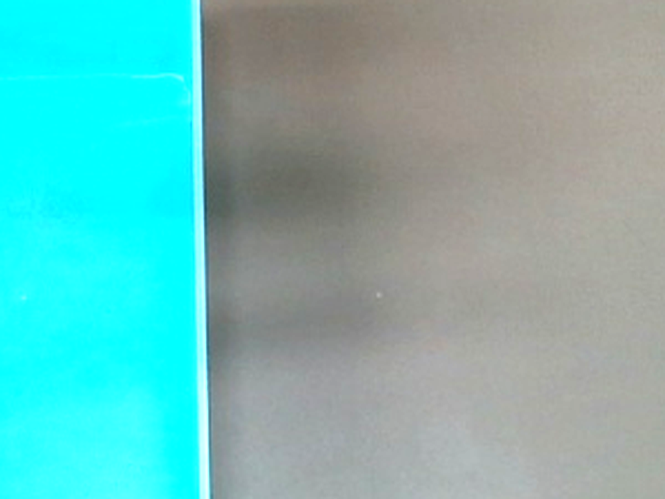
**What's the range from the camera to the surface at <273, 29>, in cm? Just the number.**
59

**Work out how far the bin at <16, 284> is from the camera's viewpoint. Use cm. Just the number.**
53

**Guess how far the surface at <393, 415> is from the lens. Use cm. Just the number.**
53

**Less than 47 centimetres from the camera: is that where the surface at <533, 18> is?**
nope

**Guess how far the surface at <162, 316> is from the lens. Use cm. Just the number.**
53

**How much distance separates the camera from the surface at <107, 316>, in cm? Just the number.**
53

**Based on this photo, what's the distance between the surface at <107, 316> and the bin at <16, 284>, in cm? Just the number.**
6

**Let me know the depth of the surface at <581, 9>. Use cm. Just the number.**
61

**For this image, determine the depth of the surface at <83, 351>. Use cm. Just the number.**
52

